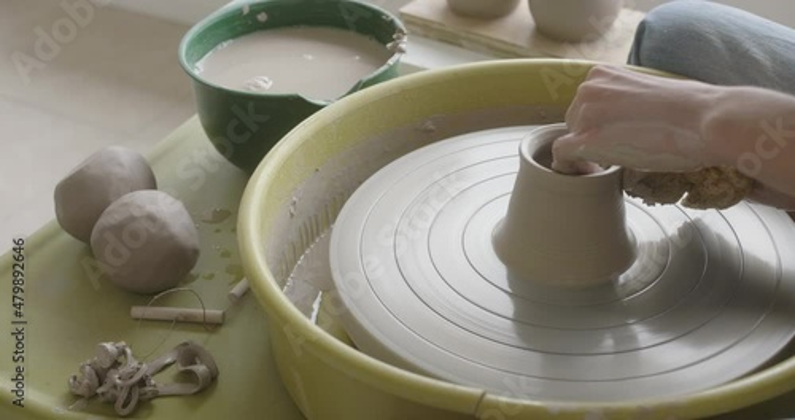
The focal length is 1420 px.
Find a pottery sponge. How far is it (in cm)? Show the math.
Location: (689, 186)
Opposite edges: (624, 185), (752, 188)
Size in the image = sqrt((752 - 624)**2 + (188 - 185)**2) = 128 px
True size ~ 9.2 cm
Depth = focal length * true size / size in the image = 1420 * 9.2 / 128 = 102.1 cm
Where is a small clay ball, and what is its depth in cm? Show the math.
Location: (145, 242)
Opposite edges: (93, 233), (197, 250)
Size in the image = sqrt((197 - 93)**2 + (250 - 233)**2) = 105 px
True size ~ 8.8 cm
Depth = focal length * true size / size in the image = 1420 * 8.8 / 105 = 119.0 cm
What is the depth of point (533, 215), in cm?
104.4
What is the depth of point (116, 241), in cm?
117.2
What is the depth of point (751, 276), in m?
1.071
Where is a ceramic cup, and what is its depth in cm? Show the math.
Location: (563, 221)
Opposite edges: (523, 140), (595, 283)
Size in the image = sqrt((595 - 523)**2 + (283 - 140)**2) = 160 px
True size ~ 11.8 cm
Depth = focal length * true size / size in the image = 1420 * 11.8 / 160 = 104.7 cm
